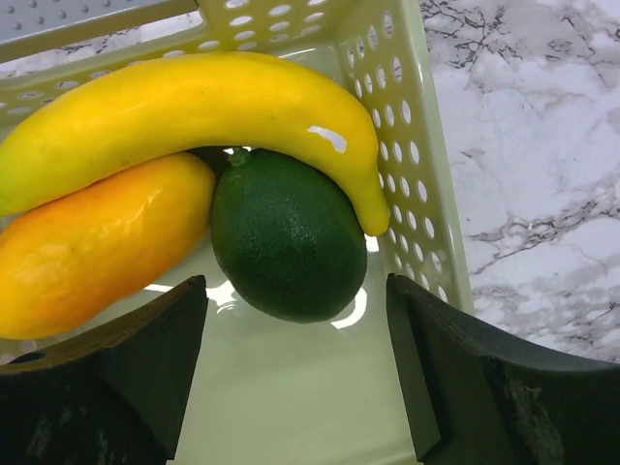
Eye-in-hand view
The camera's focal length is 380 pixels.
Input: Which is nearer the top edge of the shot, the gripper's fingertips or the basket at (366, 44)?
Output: The basket at (366, 44).
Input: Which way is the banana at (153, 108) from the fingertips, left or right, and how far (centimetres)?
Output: 4.7 cm left.
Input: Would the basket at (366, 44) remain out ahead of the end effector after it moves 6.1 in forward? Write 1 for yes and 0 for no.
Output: 0
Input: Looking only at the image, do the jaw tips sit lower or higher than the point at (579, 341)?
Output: Higher.
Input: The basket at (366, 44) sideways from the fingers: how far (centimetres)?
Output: 2.8 cm right.
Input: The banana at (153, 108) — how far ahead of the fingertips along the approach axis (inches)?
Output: 1.2 in.
